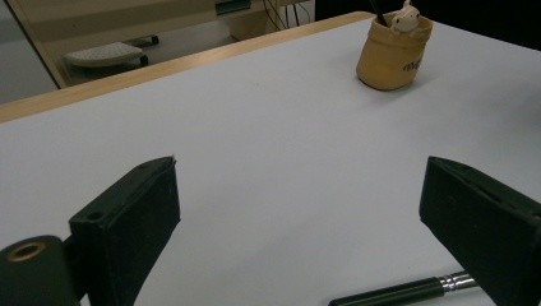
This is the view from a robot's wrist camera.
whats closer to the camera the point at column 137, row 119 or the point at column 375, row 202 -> point at column 375, row 202
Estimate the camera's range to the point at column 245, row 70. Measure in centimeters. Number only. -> 41.6
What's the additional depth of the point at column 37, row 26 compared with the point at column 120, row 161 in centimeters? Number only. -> 79.8
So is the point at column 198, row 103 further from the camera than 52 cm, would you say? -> No
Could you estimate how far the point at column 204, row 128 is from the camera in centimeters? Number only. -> 31.4
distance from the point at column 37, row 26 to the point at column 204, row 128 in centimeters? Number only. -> 121.9
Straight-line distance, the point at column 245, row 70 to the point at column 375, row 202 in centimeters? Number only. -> 27.6
